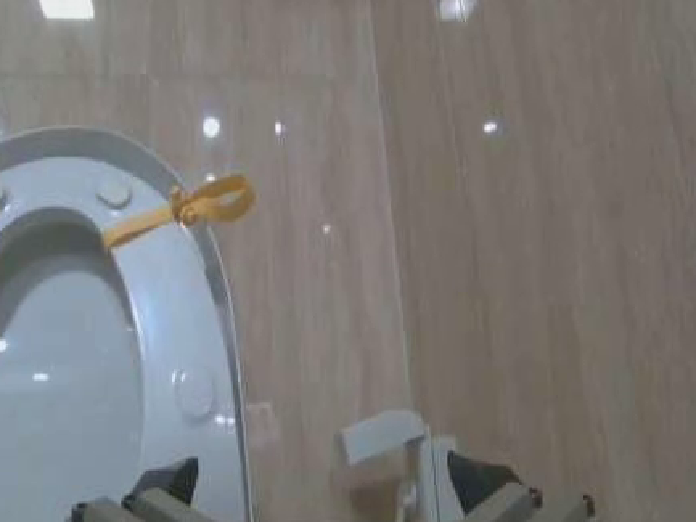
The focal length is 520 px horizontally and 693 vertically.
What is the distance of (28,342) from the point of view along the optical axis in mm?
506

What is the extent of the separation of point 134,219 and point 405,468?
421mm

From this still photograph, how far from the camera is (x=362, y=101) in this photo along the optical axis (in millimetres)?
866

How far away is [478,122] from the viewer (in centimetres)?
52.3

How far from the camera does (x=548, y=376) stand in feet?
1.303

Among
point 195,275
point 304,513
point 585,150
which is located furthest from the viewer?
point 304,513

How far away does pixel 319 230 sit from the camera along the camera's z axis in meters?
0.778

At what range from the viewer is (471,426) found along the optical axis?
1.676 feet

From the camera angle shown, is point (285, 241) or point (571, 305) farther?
point (285, 241)

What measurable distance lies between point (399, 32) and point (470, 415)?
0.435m

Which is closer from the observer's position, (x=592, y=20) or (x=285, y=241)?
(x=592, y=20)

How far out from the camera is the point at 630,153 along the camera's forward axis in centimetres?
33.1

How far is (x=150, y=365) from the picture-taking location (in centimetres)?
44.6

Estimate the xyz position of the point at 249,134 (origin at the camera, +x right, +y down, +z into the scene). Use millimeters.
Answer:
(-153, -145, 802)

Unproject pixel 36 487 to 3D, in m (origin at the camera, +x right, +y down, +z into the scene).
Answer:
(-0.299, 0.162, 0.458)

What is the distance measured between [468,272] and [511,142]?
112 millimetres

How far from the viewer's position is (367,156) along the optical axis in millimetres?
836

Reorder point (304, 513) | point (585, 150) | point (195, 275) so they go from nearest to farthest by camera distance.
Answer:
point (585, 150)
point (195, 275)
point (304, 513)

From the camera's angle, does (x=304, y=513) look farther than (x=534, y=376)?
Yes

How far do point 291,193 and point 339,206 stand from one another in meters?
0.075

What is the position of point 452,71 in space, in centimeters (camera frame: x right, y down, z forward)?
(11.1, -15.2, 58.4)

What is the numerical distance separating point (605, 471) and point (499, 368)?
0.137m

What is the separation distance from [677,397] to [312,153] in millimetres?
605
